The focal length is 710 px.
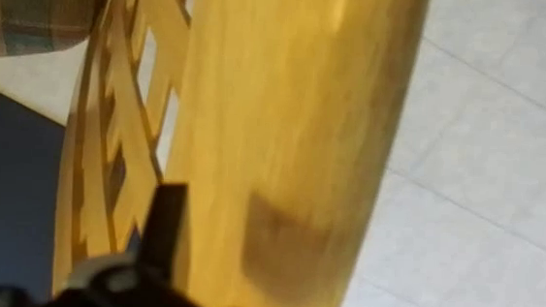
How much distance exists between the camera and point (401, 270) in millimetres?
1380

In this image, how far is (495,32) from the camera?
3.818 feet

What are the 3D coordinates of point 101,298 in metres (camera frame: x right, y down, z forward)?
(-0.027, 0.023, 0.110)

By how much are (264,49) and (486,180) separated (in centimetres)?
120.7

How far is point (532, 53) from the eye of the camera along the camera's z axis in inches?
46.58

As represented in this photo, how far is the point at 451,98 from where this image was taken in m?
1.218

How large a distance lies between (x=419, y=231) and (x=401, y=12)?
1242 mm

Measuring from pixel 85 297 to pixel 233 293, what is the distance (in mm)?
71

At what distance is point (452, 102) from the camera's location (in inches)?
48.05

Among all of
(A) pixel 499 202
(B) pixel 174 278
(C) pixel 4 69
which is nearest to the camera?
(B) pixel 174 278

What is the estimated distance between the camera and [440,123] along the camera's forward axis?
124.0cm

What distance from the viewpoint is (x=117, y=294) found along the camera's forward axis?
0.111 m

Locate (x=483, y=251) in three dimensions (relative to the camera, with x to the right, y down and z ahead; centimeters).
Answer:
(39.7, 18.5, 136.5)

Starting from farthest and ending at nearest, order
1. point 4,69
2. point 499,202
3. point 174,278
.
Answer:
point 499,202 → point 4,69 → point 174,278

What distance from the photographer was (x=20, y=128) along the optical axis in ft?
3.983

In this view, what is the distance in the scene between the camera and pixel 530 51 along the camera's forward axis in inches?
46.51

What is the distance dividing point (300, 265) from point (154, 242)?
0.162ft

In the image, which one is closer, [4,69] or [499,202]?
[4,69]

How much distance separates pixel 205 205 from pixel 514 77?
3.639 ft

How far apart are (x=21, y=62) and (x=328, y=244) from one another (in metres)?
1.083

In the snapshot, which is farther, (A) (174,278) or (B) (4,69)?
(B) (4,69)

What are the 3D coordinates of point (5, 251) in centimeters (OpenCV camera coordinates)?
(-50.2, 18.3, 132.5)
